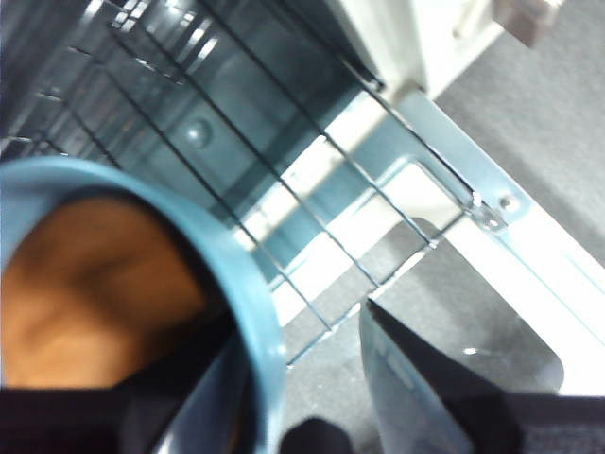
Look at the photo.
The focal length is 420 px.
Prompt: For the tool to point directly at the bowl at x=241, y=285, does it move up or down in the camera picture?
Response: Up.

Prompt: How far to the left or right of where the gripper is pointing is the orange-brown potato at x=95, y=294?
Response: 5.7 cm to the left.

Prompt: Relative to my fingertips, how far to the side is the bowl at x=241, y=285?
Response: 1.6 cm to the left.

